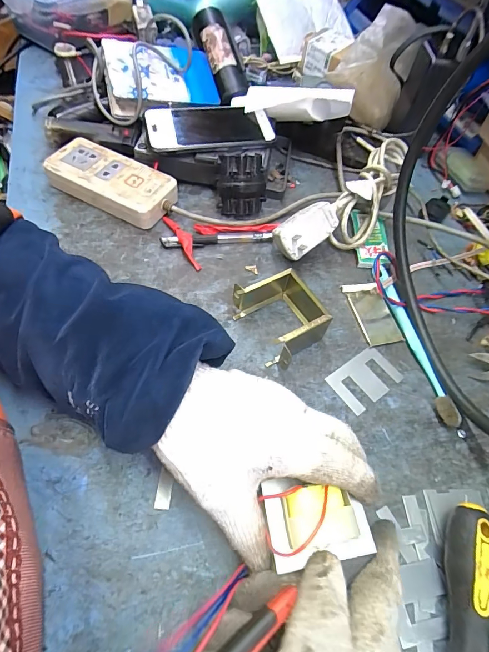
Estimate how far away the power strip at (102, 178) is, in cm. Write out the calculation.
Edges: (48, 156), (165, 212)
Real size parallel to the image plane: about 15.7 cm
Size in pixels = sqrt((165 - 48)^2 + (212 - 156)^2) = 130 px
Focal length: about 370 px
Distance = focal length * real size / size in pixels = 370 * 15.7 / 130 = 44.7 cm
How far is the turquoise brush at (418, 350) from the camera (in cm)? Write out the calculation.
Edges: (379, 268), (459, 425)
Real size parallel to the image plane: about 17.8 cm
Size in pixels = sqrt((459 - 379)^2 + (425 - 268)^2) = 176 px
Distance = focal length * real size / size in pixels = 370 * 17.8 / 176 = 37.4 cm
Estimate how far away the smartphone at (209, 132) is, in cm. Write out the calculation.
Edges: (147, 138), (274, 133)
Real size parallel to the image plane: about 15.8 cm
Size in pixels = sqrt((274 - 147)^2 + (138 - 133)^2) = 127 px
Distance = focal length * real size / size in pixels = 370 * 15.8 / 127 = 46.0 cm
